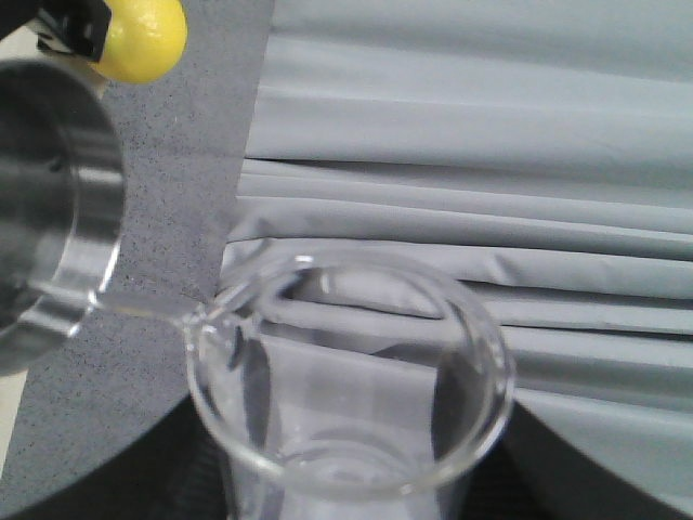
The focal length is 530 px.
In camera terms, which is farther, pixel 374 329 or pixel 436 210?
pixel 436 210

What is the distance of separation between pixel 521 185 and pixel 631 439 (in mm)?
330

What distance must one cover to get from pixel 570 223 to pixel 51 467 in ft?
1.906

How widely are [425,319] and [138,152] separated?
0.399 metres

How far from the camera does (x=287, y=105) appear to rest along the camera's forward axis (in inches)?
29.15

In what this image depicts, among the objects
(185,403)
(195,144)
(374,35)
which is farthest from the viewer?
(374,35)

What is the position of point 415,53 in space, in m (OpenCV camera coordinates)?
(0.095, -0.287, 0.785)

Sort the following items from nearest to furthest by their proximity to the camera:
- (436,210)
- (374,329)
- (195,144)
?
(374,329) → (195,144) → (436,210)

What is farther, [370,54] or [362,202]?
[370,54]

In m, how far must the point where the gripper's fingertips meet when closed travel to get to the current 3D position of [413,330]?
0.020

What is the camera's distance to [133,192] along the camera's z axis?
46.1 centimetres

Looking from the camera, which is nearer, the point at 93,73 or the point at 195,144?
the point at 93,73

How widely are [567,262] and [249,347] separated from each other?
603mm

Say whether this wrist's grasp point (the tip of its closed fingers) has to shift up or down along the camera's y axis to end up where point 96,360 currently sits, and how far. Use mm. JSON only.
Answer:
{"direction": "down", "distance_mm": 60}

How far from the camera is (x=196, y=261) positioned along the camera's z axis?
0.607m

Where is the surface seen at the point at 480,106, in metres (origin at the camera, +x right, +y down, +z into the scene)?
(0.173, -0.189, 0.710)

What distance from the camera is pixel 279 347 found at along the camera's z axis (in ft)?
0.341

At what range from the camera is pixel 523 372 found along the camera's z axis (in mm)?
629

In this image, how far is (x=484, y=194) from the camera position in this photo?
2.187 ft

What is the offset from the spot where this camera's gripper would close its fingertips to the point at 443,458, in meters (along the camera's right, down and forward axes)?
(0.019, 0.012, -0.005)

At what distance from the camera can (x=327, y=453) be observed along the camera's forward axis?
9.5cm

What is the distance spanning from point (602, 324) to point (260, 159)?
1.583 feet

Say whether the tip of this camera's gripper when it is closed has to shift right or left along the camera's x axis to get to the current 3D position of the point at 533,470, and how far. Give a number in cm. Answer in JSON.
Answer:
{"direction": "right", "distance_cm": 2.4}

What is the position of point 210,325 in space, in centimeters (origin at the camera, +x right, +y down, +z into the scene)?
(-2.6, 1.4, 9.7)

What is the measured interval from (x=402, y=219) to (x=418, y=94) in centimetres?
19.7

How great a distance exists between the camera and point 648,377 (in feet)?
2.012

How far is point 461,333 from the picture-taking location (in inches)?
4.94
